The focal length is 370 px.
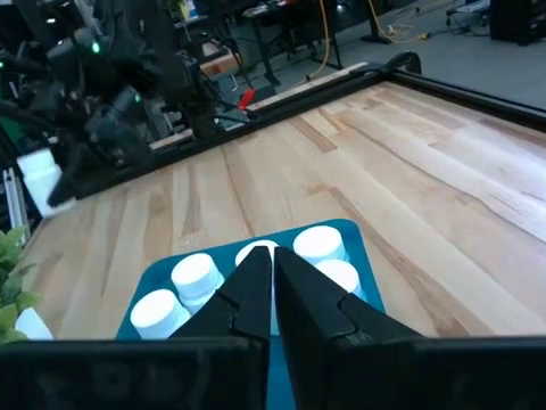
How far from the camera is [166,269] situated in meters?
0.320

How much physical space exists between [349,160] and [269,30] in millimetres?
4398

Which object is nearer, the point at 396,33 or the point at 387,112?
the point at 387,112

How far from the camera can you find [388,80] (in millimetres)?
732

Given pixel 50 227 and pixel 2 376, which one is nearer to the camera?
pixel 2 376

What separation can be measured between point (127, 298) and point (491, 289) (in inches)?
13.57

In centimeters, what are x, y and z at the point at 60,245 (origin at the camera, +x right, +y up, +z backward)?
(-33.5, -6.4, -55.8)

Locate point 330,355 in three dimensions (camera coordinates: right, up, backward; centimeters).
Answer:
(0.9, -2.5, -6.2)

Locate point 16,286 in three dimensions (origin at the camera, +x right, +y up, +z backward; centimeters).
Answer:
(-20.7, -6.6, -28.1)

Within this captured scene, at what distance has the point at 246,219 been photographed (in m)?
0.469

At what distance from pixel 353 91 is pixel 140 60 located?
415mm

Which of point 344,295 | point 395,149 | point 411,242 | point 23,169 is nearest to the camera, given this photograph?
point 344,295

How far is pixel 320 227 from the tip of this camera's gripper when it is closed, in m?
0.181

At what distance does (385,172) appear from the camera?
464mm

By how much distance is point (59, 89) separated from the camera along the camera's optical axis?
1.369 ft

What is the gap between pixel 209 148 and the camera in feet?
2.361

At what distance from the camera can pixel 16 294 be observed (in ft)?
0.912

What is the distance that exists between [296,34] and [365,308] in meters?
4.902

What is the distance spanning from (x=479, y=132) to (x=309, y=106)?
1.084ft

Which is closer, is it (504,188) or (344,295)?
(344,295)

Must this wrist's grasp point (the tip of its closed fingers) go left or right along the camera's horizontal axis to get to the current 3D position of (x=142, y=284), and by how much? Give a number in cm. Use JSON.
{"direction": "left", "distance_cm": 11.2}

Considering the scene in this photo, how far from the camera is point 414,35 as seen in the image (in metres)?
3.992

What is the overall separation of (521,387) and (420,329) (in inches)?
10.34

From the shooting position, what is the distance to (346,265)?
246mm

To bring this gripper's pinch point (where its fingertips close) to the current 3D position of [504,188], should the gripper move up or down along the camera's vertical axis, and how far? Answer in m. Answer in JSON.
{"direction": "up", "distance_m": 0.034}

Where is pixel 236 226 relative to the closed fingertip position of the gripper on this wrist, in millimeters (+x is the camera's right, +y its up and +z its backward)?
(-48, -8, -350)

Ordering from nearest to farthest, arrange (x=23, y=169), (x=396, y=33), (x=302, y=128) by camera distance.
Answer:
(x=23, y=169), (x=302, y=128), (x=396, y=33)
